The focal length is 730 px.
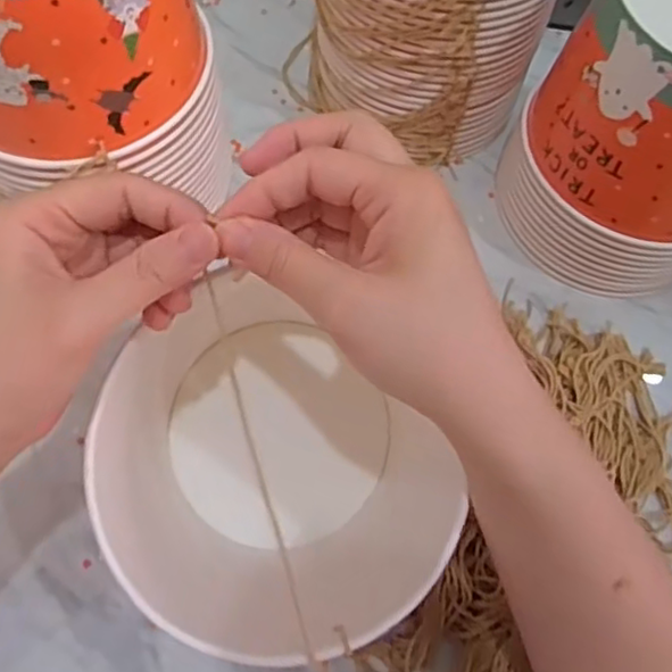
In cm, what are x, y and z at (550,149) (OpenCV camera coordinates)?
(13.7, -12.0, 45.1)

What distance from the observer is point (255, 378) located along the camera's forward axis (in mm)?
450

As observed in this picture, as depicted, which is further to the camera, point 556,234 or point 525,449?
point 556,234

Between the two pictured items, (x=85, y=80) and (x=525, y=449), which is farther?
(x=85, y=80)

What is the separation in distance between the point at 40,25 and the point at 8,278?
13.2 cm

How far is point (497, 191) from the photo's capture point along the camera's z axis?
21.50 inches

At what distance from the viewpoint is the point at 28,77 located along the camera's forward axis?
340 mm

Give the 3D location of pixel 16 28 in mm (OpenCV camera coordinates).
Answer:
(-145, -140, 315)

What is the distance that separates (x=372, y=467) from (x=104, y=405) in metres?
0.189

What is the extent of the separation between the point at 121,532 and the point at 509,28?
0.364 meters

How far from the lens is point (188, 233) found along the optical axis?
27.6cm

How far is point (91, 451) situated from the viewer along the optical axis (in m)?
0.318

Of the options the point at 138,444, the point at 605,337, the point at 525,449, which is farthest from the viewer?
the point at 605,337

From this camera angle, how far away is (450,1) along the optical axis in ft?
1.289

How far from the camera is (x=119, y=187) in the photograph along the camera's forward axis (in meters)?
0.282

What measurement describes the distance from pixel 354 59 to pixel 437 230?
267mm

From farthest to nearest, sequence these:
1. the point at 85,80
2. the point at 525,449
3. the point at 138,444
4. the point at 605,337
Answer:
the point at 605,337 > the point at 138,444 > the point at 85,80 > the point at 525,449

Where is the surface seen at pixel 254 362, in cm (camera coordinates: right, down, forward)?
(-5.0, 1.3, 45.5)

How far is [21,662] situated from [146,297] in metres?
0.267

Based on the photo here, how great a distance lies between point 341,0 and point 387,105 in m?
0.082

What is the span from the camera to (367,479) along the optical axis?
17.91 inches

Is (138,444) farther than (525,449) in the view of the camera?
Yes

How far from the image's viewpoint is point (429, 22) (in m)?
0.414
